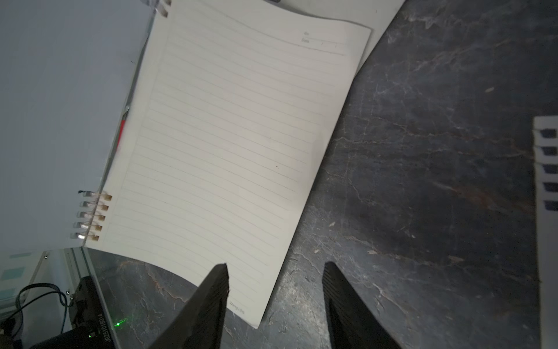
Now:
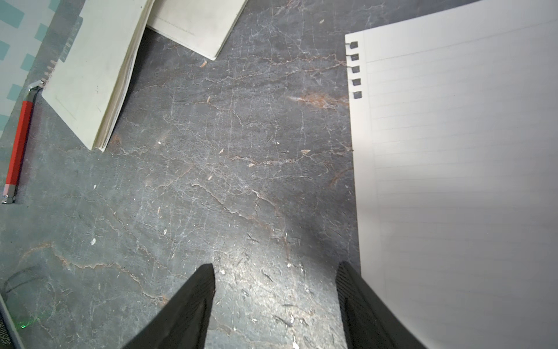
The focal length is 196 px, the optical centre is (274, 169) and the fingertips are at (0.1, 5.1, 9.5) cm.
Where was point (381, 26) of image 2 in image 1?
out of view
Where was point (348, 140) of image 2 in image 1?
[530, 264]
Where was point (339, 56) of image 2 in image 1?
[519, 144]
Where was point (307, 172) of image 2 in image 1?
[458, 287]
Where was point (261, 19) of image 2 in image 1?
[391, 74]
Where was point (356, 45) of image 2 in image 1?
[553, 134]
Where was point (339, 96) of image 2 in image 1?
[517, 199]
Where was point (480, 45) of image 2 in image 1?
out of view
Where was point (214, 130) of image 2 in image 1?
[323, 197]
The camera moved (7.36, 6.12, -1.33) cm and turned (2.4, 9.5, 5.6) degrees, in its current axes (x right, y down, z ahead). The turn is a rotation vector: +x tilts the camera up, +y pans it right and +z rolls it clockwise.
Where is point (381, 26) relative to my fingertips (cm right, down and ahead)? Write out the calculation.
Same point in image 1: out of view, so can't triangulate
Estimated depth ~ 14.7 cm
Right of the camera ~ 8.1 cm
Down from the camera ~ -10.0 cm
From the fingertips = (right, down, depth) - fingertips = (8.1, -10.0, 14.7) - (0.1, 5.1, 9.5) = (8.0, -15.1, 5.2) cm
Between the fingers? no
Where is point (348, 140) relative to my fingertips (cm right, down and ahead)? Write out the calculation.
Same point in image 1: (530, 264)
Lens distortion: small
Corrected for the turn = (530, 264) rotated by (-2.4, -9.5, -5.6) degrees = (467, 237)
Shift in x = 467 - 348 = 119 px
Pixels from centre = 467 - 274 = 193 px
Depth = (focal length * move right - pixels from centre * move ahead) / shift = (196 * 7.36 - 193 * (-1.33)) / 119 = (1442.56 - (-256.69)) / 119 = 1699.25 / 119 = 14.3 cm
Right of the camera = (x - centre x) * depth / focal length = (348 - 274) * 14.3 / 196 = 5.4 cm
Down from the camera = (y - centre y) * depth / focal length = (140 - 169) * 14.3 / 196 = -2.1 cm
From the fingertips = (right, down, depth) - fingertips = (5.4, -2.1, 14.3) - (0.1, 5.1, 9.5) = (5.3, -7.2, 4.8) cm
Between the fingers? no
